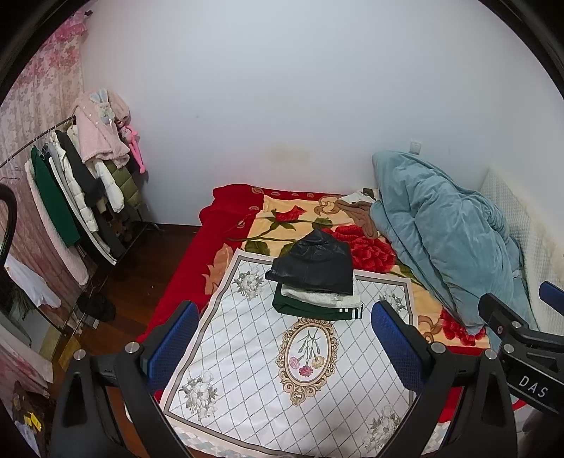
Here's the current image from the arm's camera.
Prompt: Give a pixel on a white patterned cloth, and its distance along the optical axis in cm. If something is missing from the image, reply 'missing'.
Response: (247, 370), 60 cm

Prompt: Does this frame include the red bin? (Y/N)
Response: N

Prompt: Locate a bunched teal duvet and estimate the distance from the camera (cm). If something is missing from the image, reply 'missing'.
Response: (441, 236), 74 cm

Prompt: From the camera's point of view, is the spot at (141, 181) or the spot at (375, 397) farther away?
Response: the spot at (141, 181)

